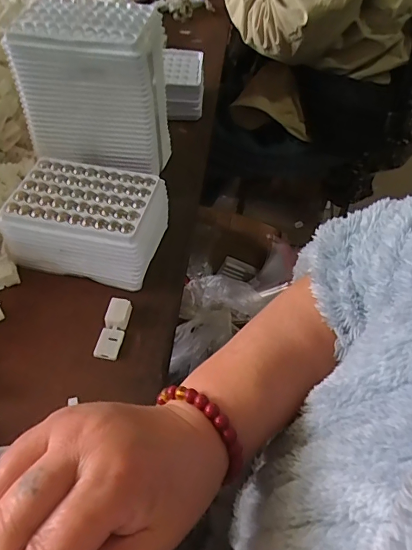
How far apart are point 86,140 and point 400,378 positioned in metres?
0.387

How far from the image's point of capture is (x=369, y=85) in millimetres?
832

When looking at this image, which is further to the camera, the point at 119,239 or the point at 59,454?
the point at 119,239

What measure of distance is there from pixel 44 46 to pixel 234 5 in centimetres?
49.5

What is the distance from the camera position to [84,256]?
0.391 meters

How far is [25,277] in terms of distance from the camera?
418 millimetres

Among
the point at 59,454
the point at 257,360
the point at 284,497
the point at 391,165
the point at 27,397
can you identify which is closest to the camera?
the point at 59,454

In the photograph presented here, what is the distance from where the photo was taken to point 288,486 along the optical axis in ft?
0.725

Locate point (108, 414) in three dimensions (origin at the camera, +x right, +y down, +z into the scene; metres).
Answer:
(-0.045, 0.064, 0.199)

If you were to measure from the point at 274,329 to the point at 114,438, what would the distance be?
137 mm

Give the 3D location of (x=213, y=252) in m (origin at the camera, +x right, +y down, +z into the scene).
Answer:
(0.021, -0.063, 1.189)

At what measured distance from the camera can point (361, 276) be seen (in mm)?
271

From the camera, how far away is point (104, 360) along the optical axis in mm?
362

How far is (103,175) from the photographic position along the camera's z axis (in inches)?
16.41

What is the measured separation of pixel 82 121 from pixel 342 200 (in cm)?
84.0

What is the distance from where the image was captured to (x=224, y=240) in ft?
3.784

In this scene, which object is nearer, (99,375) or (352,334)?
(352,334)

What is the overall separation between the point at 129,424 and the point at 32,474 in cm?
4.4

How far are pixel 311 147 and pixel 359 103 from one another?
5.09 inches

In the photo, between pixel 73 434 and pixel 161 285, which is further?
pixel 161 285

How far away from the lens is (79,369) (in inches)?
14.06

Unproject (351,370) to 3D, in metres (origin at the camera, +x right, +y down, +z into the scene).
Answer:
(0.077, 0.050, 0.225)

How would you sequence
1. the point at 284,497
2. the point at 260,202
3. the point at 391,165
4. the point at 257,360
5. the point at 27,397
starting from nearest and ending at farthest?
the point at 284,497, the point at 257,360, the point at 27,397, the point at 391,165, the point at 260,202
